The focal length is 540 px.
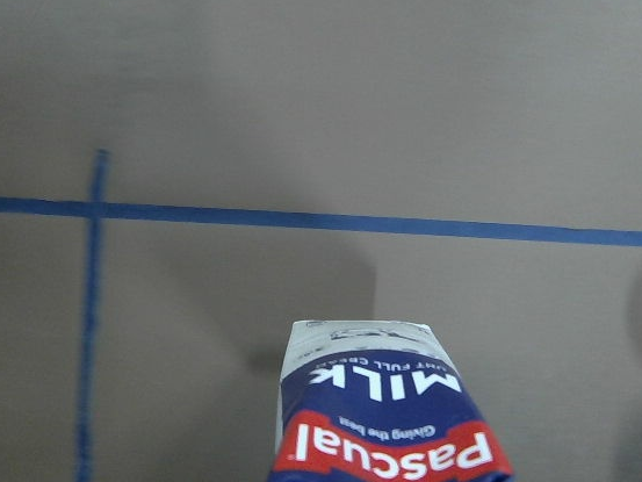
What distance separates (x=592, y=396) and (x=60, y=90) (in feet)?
1.290

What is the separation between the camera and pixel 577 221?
1.125 feet

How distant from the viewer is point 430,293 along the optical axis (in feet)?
1.137

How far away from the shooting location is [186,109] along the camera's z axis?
33.9cm

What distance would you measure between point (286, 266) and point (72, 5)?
207 millimetres

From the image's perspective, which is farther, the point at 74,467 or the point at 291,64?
the point at 74,467

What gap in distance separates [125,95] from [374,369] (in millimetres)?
236

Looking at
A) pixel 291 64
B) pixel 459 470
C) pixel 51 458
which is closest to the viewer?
pixel 459 470

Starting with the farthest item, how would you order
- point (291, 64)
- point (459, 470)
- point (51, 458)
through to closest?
1. point (51, 458)
2. point (291, 64)
3. point (459, 470)

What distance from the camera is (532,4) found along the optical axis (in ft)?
1.090

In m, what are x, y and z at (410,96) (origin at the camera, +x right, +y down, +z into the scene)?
(0.056, -0.091, 0.337)

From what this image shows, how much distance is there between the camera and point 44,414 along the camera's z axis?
35.5 cm

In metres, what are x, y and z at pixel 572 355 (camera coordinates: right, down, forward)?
(0.166, 0.076, 0.350)

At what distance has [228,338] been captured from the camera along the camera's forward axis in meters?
0.350

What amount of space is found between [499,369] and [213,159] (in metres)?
0.229

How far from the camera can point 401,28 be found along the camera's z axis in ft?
1.094

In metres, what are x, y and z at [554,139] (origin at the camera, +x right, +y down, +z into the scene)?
(0.149, -0.065, 0.339)

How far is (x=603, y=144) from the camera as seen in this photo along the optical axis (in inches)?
13.35

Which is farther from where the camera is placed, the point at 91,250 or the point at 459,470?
the point at 91,250

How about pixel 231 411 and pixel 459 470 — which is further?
pixel 231 411

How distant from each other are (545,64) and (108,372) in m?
0.340

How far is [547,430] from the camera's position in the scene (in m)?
0.353

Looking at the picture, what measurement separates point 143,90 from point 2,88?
0.087 metres
